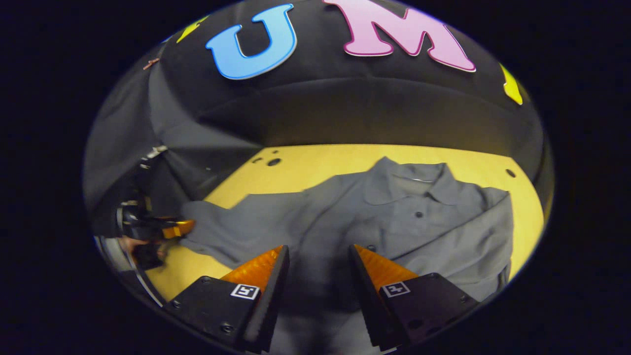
[request] Depth to the spot at (266, 204), please. [millimeters] Just the number.
[reply] 337
[request] Depth to the spot at (227, 83), please. [millimeters] Just the number.
[reply] 330
[request] Depth to the garment seen at (394, 222), please. [millimeters] Just the number.
[reply] 237
